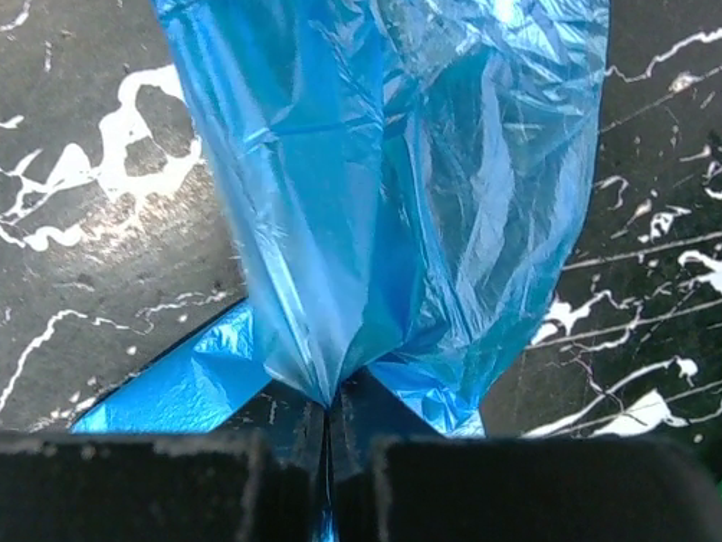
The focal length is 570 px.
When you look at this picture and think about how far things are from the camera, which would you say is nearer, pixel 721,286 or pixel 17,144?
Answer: Pixel 17,144.
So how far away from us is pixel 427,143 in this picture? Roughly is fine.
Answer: ~5 inches.
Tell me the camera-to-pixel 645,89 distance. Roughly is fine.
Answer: ~5 inches.
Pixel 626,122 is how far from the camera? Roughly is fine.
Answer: ~5 inches.
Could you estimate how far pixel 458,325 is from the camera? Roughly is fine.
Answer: ~5 inches.
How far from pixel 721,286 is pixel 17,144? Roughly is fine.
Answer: ~7 inches.
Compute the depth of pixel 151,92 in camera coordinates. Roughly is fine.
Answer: ~5 inches.
